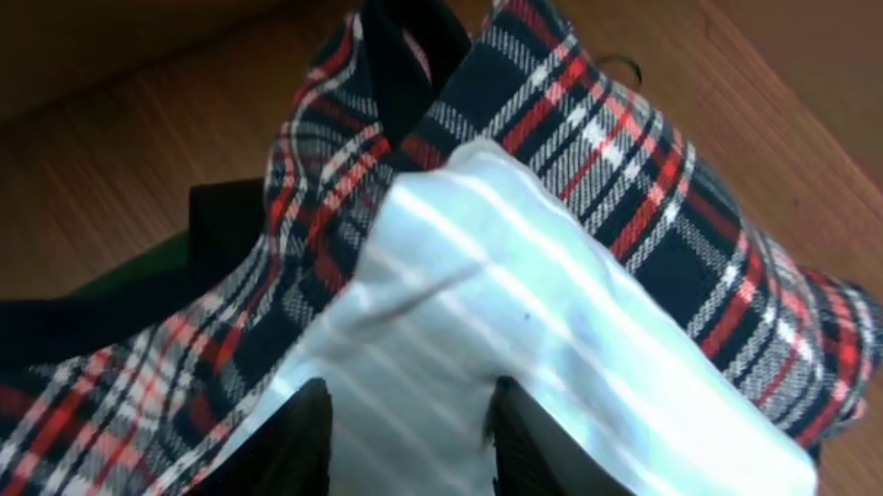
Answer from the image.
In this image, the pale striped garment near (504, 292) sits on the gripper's right.
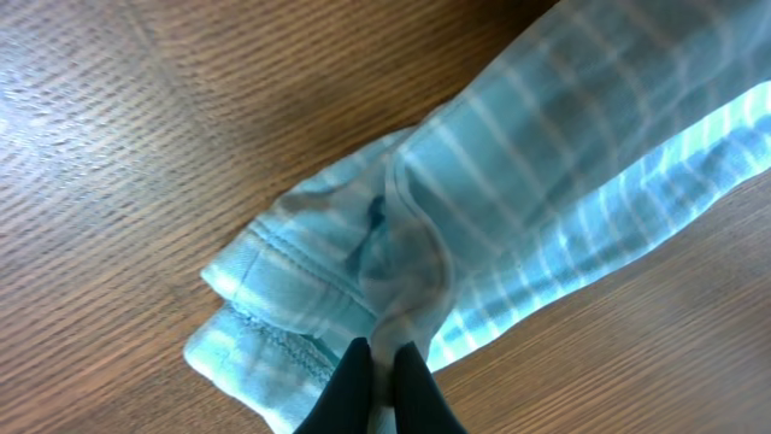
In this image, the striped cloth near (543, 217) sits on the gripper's right.
